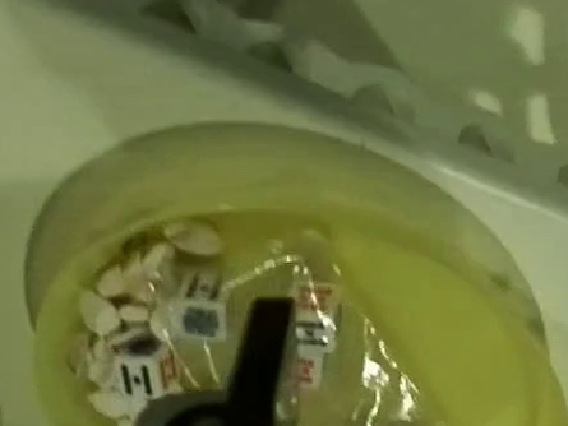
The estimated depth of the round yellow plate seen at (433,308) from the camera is 0.297 meters.
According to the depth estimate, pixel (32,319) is 0.344 meters from the camera.
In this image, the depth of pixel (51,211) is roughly 0.312 meters.
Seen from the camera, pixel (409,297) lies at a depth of 0.297 meters.
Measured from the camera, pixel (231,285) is 0.296 meters away.
